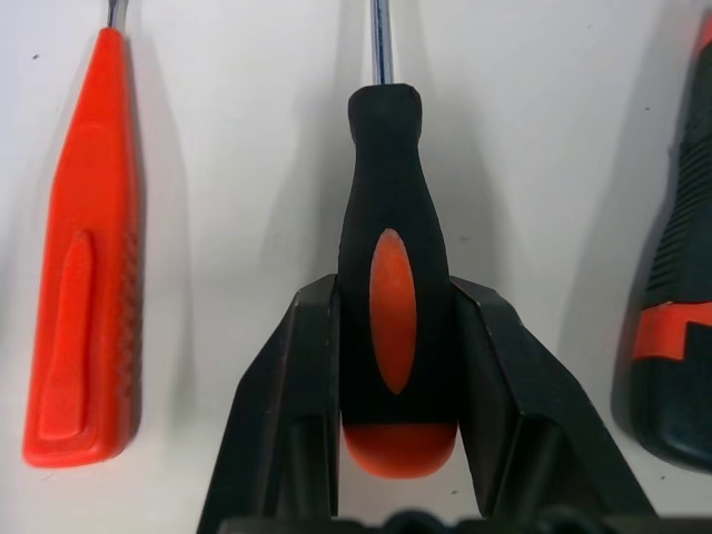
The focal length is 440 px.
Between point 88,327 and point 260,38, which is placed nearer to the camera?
point 88,327

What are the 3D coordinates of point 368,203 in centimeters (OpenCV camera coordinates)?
(0.3, -1.5, 9.8)

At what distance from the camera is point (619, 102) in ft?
0.401

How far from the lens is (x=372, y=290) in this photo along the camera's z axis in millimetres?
86

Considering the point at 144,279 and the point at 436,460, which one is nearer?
the point at 436,460

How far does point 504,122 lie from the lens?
117 mm

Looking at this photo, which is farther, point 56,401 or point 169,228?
point 169,228

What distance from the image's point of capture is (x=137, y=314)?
0.347 feet

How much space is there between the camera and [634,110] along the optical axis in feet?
0.399

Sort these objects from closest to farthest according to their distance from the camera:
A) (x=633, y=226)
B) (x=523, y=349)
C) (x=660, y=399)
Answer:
(x=523, y=349), (x=660, y=399), (x=633, y=226)

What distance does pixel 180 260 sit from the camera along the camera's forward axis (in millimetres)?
109

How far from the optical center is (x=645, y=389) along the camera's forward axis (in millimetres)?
92

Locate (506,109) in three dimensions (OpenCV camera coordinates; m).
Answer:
(0.041, -0.043, 0.118)

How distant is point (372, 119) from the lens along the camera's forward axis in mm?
110

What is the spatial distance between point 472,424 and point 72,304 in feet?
0.283

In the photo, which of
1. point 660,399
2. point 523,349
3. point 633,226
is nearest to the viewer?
point 523,349

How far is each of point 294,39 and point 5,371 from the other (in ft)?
0.373

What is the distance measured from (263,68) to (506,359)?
10.4 cm

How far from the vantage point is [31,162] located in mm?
116

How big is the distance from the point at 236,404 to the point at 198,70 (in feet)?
0.332

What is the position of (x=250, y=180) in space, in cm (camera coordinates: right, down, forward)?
(-2.7, -2.3, 11.4)

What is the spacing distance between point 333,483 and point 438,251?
0.162ft

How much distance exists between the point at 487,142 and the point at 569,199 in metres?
0.025
